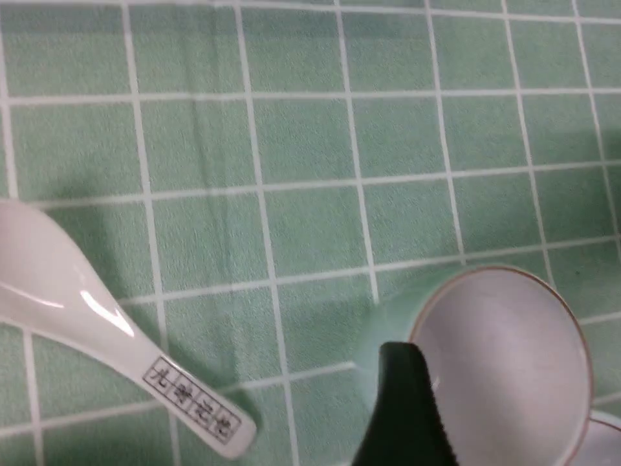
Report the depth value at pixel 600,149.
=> Measured from the camera, pixel 600,149 is 30.6cm away.
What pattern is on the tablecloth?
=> It has a grid of white lines on a green background.
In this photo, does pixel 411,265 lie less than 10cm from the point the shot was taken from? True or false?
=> False.
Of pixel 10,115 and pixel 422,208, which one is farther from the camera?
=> Comparing pixel 422,208 with pixel 10,115, the object at greater depth is pixel 422,208.
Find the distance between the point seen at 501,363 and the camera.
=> Relative to the camera, the point seen at 501,363 sits at a depth of 24.0cm.
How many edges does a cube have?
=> Twelve edges
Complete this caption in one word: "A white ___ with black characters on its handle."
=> Spoon
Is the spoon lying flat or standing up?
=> The spoon is lying flat on the cloth.
